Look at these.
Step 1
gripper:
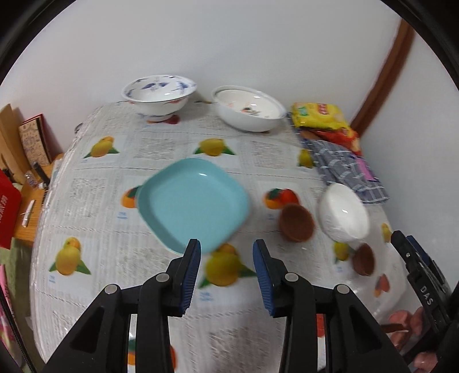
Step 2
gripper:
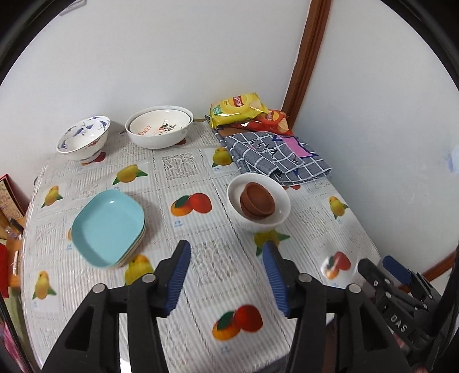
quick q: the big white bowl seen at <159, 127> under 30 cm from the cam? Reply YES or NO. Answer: NO
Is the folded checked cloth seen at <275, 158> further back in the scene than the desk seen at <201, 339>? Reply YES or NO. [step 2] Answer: YES
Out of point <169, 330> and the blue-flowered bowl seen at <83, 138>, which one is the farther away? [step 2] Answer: The blue-flowered bowl seen at <83, 138>
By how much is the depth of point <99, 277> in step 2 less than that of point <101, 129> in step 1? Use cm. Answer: 10.1 cm
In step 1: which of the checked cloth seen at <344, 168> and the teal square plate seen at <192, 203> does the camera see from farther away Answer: The checked cloth
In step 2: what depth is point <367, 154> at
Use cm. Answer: 42.3 cm
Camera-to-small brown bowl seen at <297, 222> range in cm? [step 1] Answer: 28.2 cm
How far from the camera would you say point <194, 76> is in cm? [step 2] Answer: 45.6 cm
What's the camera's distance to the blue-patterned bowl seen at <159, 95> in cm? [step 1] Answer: 40.0 cm
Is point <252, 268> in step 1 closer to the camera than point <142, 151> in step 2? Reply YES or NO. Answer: YES
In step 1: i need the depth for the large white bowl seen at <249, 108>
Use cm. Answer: 47.1 cm
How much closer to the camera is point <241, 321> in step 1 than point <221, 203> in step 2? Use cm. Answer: 17.0 cm
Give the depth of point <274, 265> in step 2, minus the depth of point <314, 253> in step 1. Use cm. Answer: -18.5 cm
